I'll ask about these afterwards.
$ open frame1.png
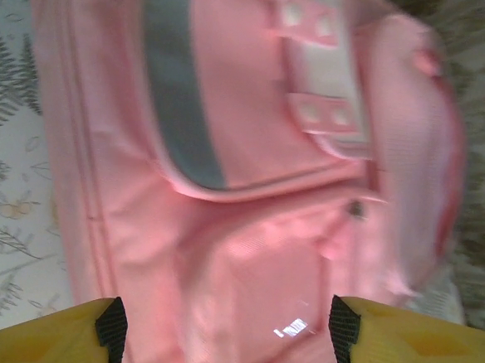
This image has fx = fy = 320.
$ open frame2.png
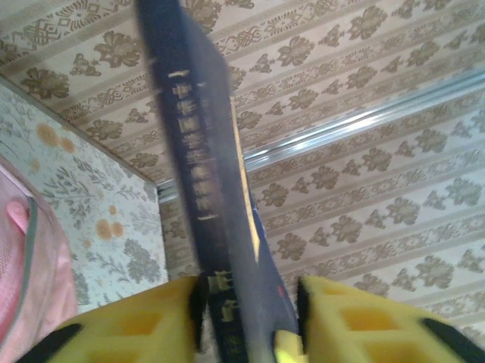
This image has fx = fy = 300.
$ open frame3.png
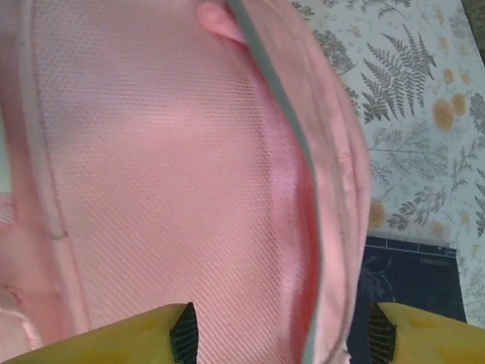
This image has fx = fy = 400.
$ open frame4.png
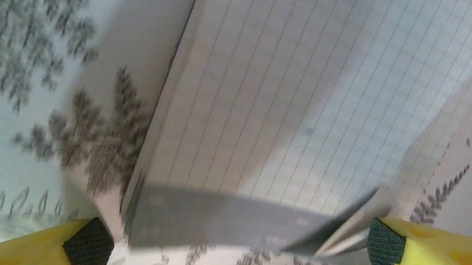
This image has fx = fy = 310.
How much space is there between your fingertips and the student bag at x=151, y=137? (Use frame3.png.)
about 0.111 m

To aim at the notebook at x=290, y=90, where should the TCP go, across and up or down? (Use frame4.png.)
right by 0.017 m / up by 0.039 m

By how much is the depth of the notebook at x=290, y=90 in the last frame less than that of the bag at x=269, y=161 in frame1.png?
0.076 m

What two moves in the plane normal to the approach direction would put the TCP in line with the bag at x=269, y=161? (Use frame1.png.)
right by 0.023 m / up by 0.013 m

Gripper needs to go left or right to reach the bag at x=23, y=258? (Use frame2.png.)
left

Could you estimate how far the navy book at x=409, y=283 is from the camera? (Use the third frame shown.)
about 0.396 m

